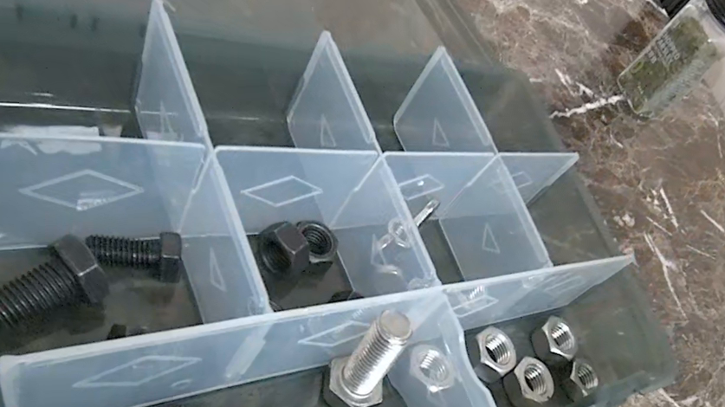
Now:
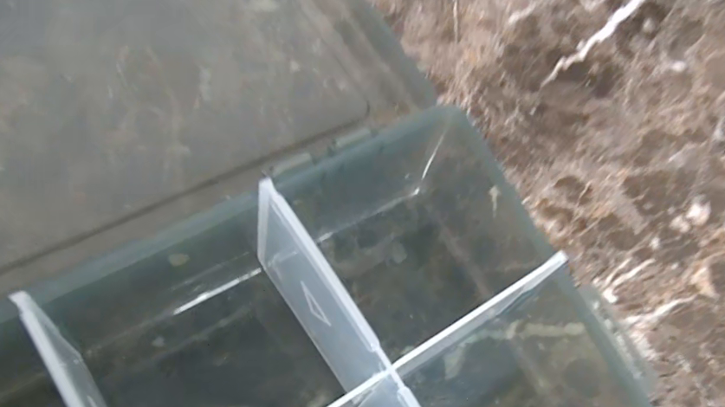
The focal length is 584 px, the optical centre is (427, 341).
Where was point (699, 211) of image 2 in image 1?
[629, 219]
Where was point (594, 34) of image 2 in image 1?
[575, 108]
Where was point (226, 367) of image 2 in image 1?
hidden
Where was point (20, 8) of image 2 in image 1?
out of view
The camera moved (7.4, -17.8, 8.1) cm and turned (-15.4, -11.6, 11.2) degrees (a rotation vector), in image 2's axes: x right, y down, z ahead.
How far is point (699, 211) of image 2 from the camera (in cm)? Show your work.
Match in image 1: (629, 219)
Lens distortion: small, but non-square pixels can throw off triangulation
Depth ≈ 29.3 cm
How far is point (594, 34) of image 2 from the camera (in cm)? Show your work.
Match in image 1: (575, 108)
Lens distortion: small, but non-square pixels can throw off triangulation
Depth ≈ 30.6 cm
